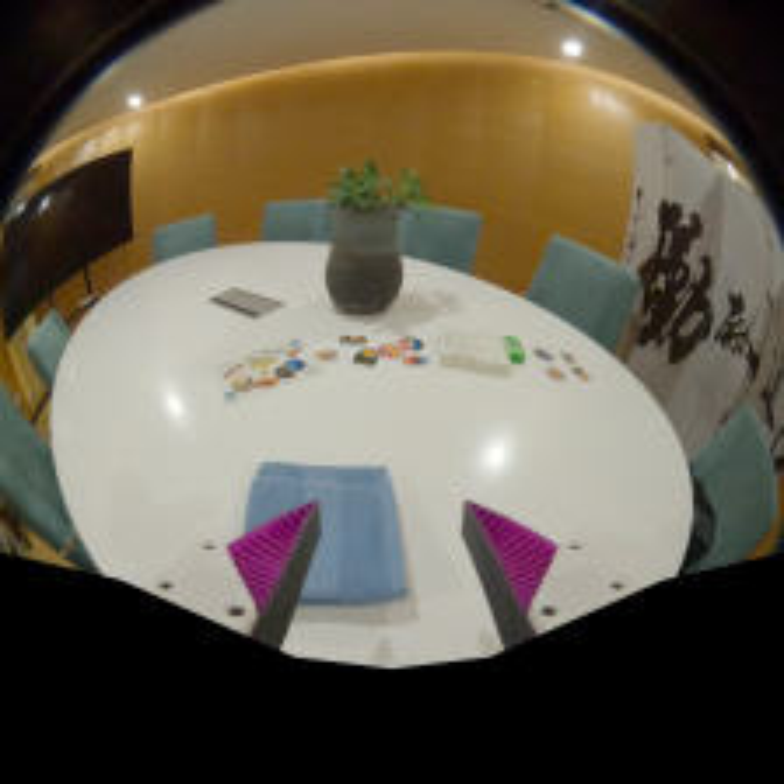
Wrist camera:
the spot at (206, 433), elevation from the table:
0.000 m
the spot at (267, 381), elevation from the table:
0.000 m
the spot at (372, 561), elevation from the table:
0.044 m
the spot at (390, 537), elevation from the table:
0.041 m
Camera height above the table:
0.354 m
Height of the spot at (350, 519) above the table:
0.036 m
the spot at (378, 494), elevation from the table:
0.035 m
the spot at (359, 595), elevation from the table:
0.051 m
